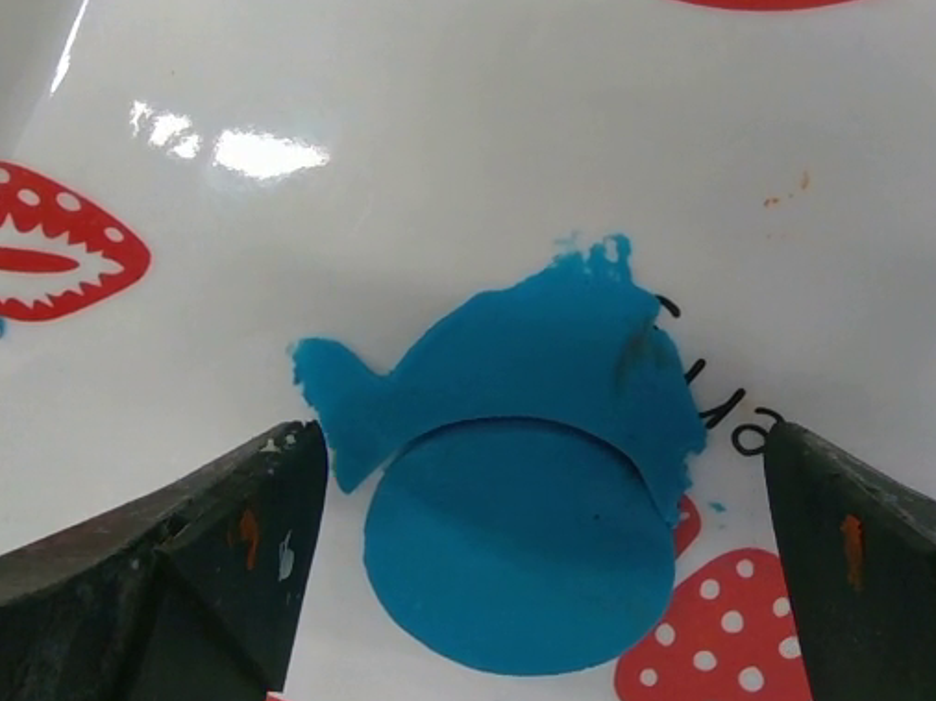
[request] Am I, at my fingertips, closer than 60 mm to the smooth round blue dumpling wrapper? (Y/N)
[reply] Y
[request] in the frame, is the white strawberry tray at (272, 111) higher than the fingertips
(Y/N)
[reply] Y
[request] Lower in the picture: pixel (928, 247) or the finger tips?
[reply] the finger tips
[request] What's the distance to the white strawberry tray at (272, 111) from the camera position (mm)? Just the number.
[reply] 133
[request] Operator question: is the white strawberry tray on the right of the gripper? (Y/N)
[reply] N
